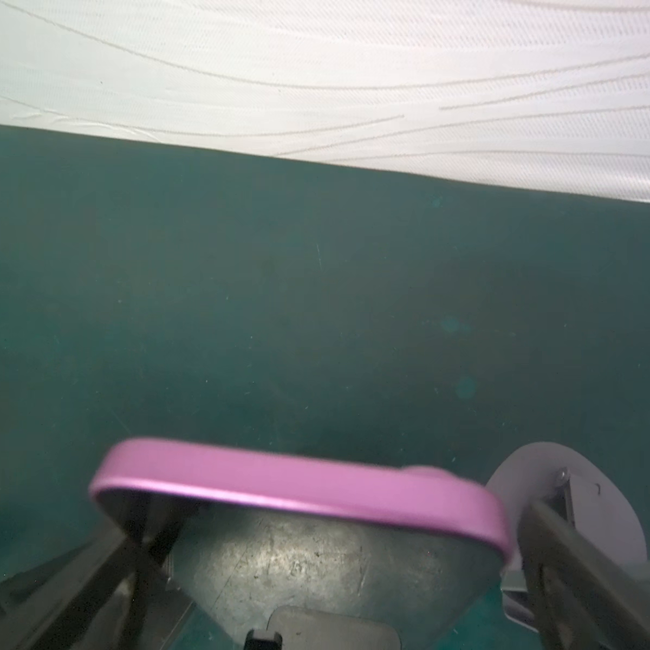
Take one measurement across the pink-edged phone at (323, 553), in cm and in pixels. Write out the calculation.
Real size ≈ 6.7 cm
Edge pixels: (127, 533), (499, 572)
Apparent size = √((499 − 127)² + (572 − 533)²) = 374 px
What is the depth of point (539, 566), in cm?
8.4
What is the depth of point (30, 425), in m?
0.24
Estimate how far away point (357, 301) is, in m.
0.27
